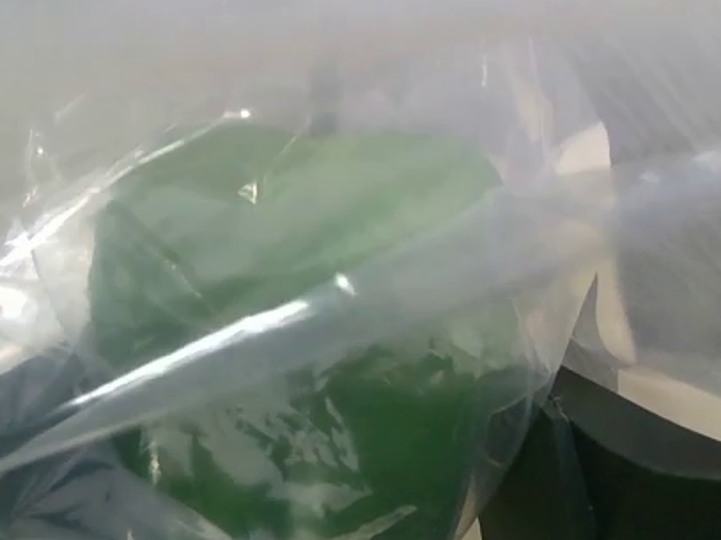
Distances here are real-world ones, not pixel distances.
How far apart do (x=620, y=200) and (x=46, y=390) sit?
134mm

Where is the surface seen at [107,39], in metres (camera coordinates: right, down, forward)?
(-0.079, -0.071, 0.208)

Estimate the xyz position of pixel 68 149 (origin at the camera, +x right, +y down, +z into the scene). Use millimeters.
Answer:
(-91, -37, 209)

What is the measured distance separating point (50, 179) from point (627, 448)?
188mm

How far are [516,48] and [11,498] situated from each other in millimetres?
152

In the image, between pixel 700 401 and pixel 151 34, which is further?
pixel 151 34

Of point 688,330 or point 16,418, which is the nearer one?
point 16,418

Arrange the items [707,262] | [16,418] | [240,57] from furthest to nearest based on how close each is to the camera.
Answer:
1. [240,57]
2. [707,262]
3. [16,418]

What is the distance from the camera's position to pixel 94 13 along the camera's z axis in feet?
0.686

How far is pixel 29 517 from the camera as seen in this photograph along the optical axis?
79 millimetres

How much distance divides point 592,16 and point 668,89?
26 millimetres

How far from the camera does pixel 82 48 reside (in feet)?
0.690

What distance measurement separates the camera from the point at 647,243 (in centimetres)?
17.0

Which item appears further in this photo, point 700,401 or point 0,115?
point 0,115

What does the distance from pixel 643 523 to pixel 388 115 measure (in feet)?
0.450

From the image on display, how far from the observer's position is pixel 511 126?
0.174m

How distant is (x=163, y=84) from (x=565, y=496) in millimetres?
166

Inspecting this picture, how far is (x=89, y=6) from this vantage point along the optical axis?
8.26 inches

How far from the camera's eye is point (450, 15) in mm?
181

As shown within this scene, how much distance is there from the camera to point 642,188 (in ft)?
0.557

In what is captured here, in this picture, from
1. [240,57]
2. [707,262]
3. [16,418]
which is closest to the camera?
[16,418]

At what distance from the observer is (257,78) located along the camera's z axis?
0.643 feet

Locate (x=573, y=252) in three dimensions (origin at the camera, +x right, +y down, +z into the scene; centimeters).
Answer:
(5.1, -0.4, 16.8)
